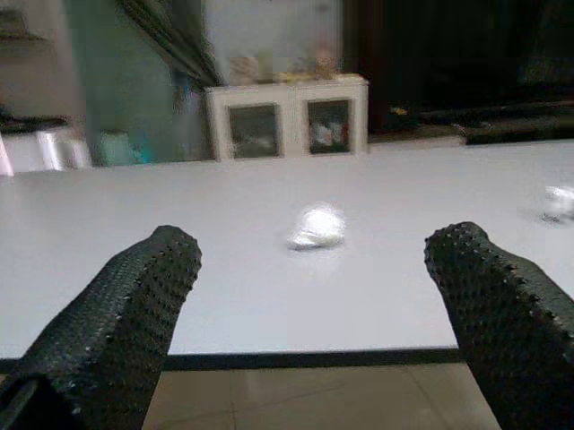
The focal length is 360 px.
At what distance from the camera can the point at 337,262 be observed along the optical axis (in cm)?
37.4

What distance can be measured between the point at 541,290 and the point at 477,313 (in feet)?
0.052

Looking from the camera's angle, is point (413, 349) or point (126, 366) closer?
point (126, 366)

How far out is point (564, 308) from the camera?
0.062 metres

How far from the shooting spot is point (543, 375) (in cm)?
6.1

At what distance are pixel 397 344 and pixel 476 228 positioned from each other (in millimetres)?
197

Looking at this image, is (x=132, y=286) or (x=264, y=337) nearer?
(x=132, y=286)

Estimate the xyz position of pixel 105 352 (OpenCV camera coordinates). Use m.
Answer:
(-0.030, 0.023, 0.059)

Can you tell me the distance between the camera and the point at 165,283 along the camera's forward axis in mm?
80

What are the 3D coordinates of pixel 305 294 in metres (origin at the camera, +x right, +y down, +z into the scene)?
(0.016, 0.076, 0.326)

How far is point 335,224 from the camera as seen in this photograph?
1.380ft

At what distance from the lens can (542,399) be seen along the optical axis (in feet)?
0.202

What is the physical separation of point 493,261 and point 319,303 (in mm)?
247

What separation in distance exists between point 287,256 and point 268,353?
0.139m

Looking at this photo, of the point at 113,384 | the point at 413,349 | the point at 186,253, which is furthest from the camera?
the point at 413,349

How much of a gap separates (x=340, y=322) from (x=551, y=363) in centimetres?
23.8

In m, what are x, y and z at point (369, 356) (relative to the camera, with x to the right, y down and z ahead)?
(0.059, 0.105, 0.259)

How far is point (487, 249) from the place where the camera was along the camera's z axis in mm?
80

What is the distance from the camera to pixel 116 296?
0.066 metres

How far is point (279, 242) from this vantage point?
0.419m

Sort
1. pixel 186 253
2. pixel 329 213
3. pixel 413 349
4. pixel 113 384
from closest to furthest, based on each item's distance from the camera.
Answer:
pixel 113 384, pixel 186 253, pixel 413 349, pixel 329 213

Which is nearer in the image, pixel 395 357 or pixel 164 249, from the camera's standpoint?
pixel 164 249

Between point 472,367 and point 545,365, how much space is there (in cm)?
2.3
